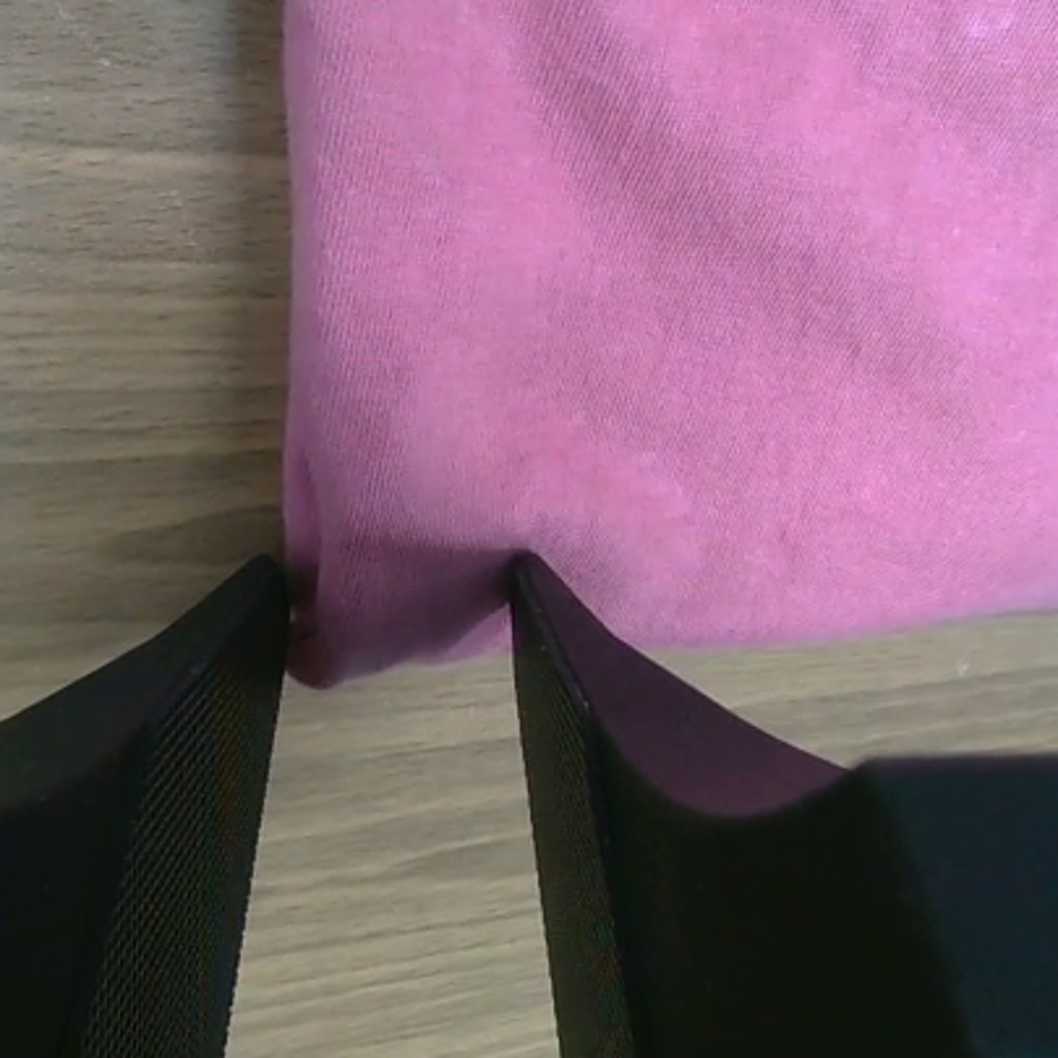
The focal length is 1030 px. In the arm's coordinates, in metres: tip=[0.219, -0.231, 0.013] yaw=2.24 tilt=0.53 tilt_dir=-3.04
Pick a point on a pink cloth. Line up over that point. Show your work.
Pink cloth: at (777, 178)
Spot straight below the gripper: (393, 567)
Gap right in the picture ≈ 0.057 m
Gap up in the picture ≈ 0.052 m
Picture right, in the arm's axes = (cos(yaw), sin(yaw)) = (cos(2.24), sin(2.24)) = (-0.620, 0.784)
Picture up, in the arm's axes = (-sin(yaw), cos(yaw)) = (-0.784, -0.620)
Move = gap right × picture right + gap up × picture up = 0.057 × (-0.620, 0.784) + 0.052 × (-0.784, -0.620) = (-0.076, 0.012) m
Goal = tip + move = (0.219, -0.231) + (-0.076, 0.012) = (0.143, -0.219) m
Length of the move = √((-0.076)² + 0.012²) = 0.077 m
Lined up before the move (within 0.02 m)? 0.077 ≥ 0.02, so no
